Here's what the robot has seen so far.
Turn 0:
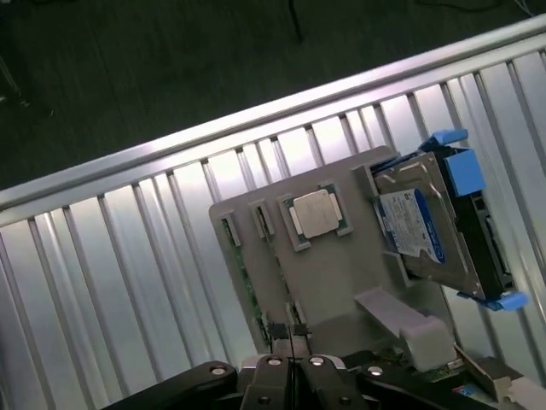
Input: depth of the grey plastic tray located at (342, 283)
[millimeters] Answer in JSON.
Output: {"result_mm": 357}
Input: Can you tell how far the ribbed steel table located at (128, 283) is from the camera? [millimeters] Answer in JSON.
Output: {"result_mm": 363}
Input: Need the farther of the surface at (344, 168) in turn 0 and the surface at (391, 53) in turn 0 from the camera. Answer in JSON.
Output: {"result": "surface at (391, 53) in turn 0"}
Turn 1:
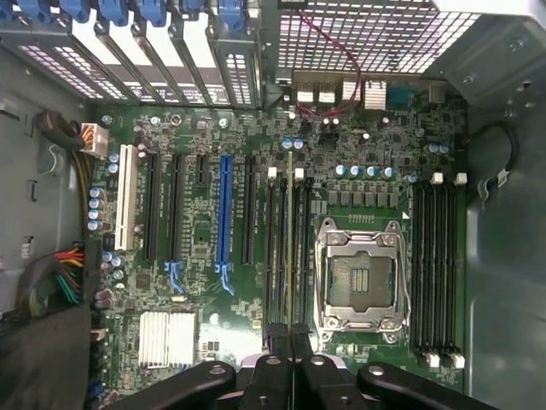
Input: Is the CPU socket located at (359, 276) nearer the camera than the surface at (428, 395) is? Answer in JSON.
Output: {"result": false}
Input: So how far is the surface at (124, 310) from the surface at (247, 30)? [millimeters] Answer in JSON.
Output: {"result_mm": 236}
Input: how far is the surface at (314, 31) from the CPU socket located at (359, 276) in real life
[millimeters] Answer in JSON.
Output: {"result_mm": 190}
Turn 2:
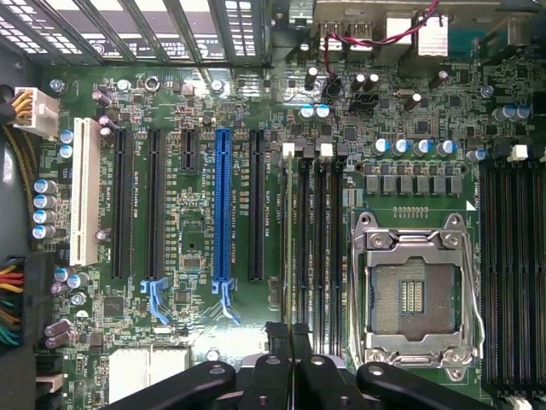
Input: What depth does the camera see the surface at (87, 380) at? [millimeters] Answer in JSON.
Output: {"result_mm": 203}
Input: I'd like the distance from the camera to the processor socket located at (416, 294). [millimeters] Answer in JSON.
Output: {"result_mm": 205}
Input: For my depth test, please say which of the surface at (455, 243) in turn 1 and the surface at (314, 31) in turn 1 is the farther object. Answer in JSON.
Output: {"result": "surface at (455, 243) in turn 1"}
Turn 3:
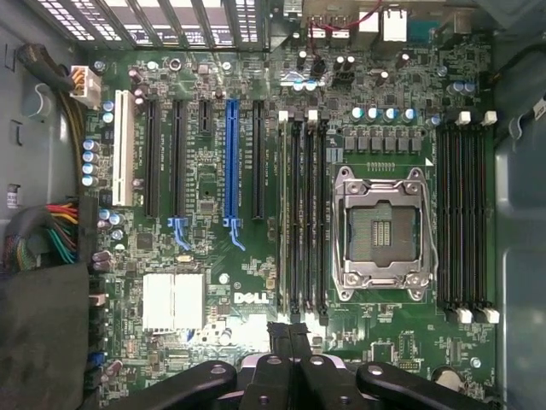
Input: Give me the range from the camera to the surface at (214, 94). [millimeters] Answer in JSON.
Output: {"result_mm": 264}
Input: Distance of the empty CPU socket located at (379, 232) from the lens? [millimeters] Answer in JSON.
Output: {"result_mm": 259}
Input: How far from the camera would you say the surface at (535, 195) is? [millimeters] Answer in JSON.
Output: {"result_mm": 228}
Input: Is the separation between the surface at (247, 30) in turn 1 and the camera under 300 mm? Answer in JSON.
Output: {"result": true}
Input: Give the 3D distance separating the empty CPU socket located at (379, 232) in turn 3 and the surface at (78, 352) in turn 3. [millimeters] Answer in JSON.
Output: {"result_mm": 230}
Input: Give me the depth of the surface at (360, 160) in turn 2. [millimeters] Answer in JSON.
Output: {"result_mm": 210}
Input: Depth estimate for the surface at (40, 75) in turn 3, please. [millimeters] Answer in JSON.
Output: {"result_mm": 203}
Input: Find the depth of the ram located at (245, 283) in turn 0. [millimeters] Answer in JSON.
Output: {"result_mm": 331}
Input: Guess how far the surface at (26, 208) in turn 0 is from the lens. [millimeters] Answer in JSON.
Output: {"result_mm": 362}
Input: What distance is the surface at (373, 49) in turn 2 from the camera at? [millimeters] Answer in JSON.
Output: {"result_mm": 198}
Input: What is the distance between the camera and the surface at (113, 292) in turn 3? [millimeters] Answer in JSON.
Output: {"result_mm": 258}
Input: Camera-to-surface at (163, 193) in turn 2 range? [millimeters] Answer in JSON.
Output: {"result_mm": 208}
